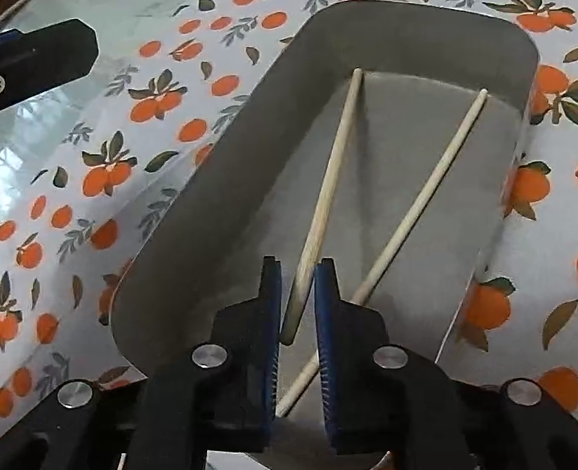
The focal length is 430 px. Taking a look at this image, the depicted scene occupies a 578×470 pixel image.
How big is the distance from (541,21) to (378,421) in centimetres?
27.6

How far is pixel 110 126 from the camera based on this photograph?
0.31 metres

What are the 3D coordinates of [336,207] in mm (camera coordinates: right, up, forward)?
(24, 13, 214)

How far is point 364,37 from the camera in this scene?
0.726 ft

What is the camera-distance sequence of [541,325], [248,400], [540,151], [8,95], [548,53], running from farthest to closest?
[548,53]
[540,151]
[541,325]
[8,95]
[248,400]

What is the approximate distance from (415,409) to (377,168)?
163 millimetres

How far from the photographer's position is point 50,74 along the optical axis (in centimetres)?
10.7

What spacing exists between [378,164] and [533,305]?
4.11 inches

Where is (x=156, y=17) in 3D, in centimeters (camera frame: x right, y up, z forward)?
(-13.9, 22.0, 39.0)

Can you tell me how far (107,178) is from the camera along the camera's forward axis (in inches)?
11.28

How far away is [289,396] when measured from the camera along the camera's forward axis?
0.575ft

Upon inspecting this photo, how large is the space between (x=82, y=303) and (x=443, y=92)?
24.6 cm

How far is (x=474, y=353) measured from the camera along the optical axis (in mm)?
164

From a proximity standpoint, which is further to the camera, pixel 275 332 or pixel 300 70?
pixel 300 70

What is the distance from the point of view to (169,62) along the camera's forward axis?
0.33m

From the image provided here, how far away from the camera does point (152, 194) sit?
0.26 metres

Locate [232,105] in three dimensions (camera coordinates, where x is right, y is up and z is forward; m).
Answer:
(-0.038, 0.086, 0.278)

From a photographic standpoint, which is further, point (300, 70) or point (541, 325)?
point (300, 70)

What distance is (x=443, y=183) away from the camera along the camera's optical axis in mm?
200

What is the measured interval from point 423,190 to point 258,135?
0.09 m

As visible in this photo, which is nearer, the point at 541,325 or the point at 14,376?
the point at 541,325

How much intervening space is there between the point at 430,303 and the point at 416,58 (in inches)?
5.30

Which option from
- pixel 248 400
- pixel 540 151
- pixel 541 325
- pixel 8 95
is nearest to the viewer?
pixel 248 400
